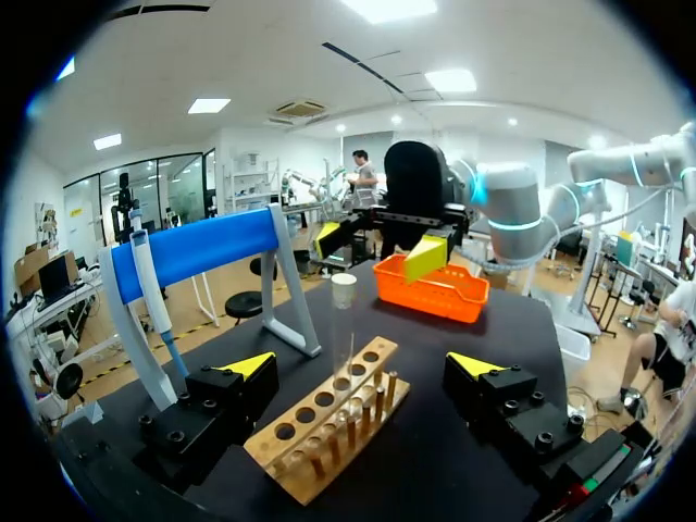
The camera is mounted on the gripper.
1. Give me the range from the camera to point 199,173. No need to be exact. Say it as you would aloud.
Fourteen feet.
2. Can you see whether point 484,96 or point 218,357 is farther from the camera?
Point 484,96.
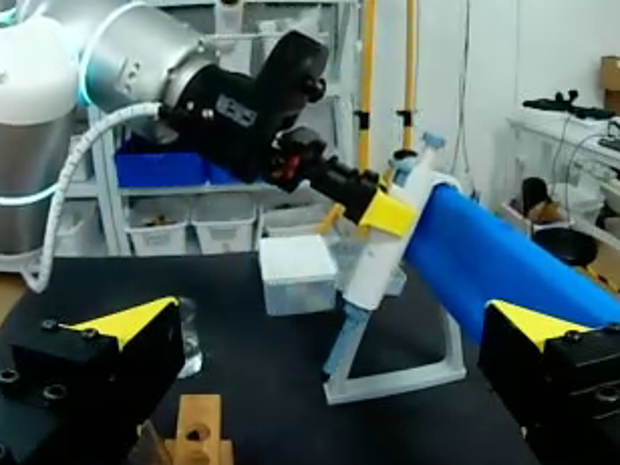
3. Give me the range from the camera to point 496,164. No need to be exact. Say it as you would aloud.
Nine feet.
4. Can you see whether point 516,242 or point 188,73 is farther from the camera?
Point 188,73.
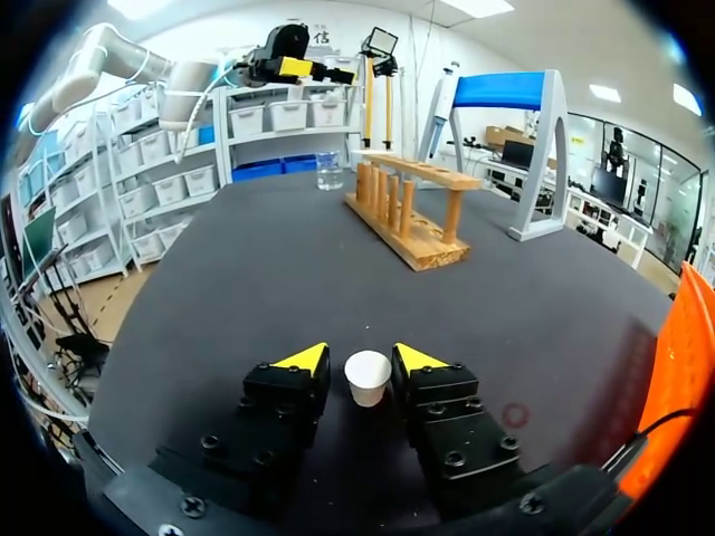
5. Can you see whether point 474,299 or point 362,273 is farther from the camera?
Point 362,273.
